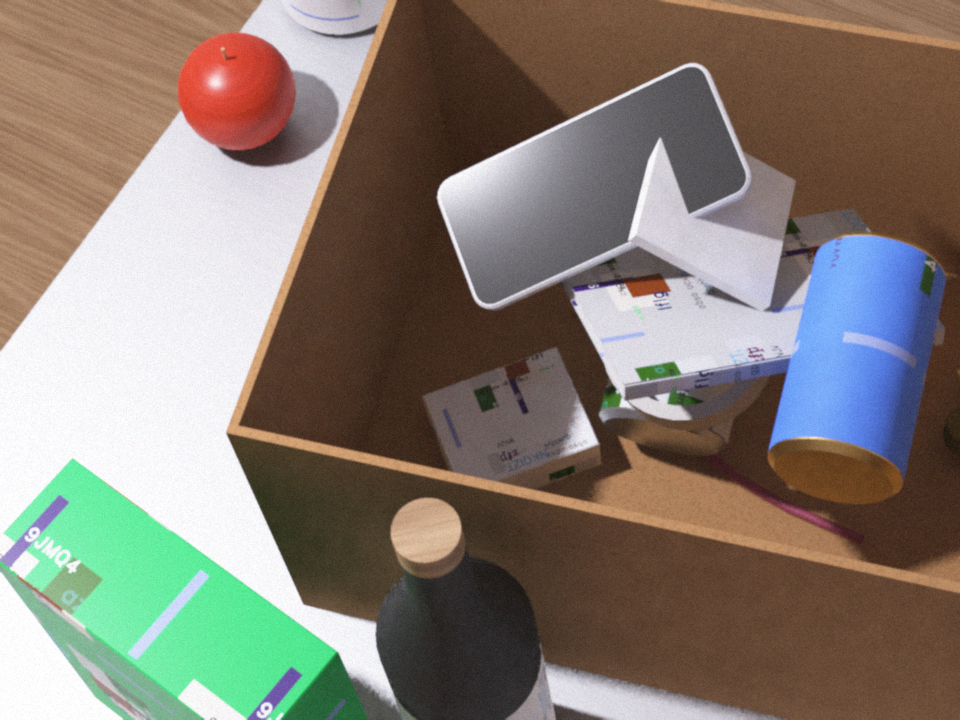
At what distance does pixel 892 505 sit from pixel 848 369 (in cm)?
21.3

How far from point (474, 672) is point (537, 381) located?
0.298 m

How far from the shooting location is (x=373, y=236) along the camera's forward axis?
1.186 metres

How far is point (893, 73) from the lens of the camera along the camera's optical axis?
112.0 centimetres

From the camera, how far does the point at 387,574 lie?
1132mm

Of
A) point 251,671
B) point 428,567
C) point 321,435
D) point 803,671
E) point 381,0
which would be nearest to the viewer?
point 428,567

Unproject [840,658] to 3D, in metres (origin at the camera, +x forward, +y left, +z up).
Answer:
(1.056, -0.179, -0.148)

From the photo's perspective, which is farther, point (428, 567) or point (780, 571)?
point (780, 571)

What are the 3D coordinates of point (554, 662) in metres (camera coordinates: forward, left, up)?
(1.180, -0.041, -0.168)

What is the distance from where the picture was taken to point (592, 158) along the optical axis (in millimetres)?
1112

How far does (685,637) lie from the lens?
109.0cm

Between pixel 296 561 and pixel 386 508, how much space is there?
12.2cm

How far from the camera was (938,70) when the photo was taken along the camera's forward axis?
43.59 inches

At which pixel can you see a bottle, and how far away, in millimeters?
(457, 628), 950 millimeters

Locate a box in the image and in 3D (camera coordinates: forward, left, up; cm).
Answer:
(515, 424), at (122.2, -2.0, -3.7)

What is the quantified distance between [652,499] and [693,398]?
82 mm

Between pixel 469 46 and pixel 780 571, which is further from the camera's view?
pixel 469 46

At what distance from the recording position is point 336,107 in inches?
54.35

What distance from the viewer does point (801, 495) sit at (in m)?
1.214
